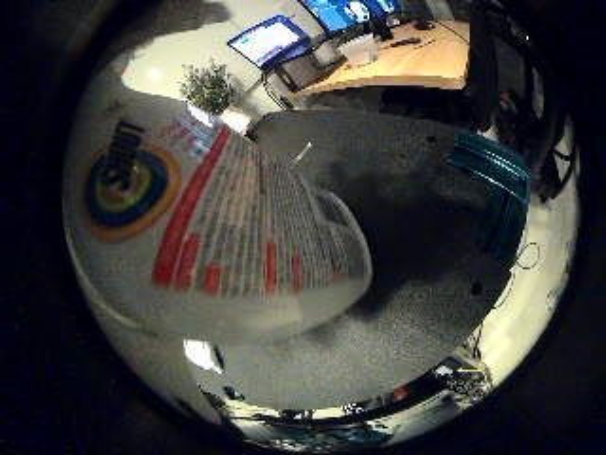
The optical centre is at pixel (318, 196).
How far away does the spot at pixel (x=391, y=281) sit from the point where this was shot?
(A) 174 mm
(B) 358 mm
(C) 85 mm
C
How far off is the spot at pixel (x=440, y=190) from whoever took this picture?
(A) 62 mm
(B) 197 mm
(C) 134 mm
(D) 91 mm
D
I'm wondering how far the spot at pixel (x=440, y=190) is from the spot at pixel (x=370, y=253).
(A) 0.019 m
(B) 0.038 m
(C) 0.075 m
C
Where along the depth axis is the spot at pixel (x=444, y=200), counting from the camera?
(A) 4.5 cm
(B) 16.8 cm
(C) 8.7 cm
C
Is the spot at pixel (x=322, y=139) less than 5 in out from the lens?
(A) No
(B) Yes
A
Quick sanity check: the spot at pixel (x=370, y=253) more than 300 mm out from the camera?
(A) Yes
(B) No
B
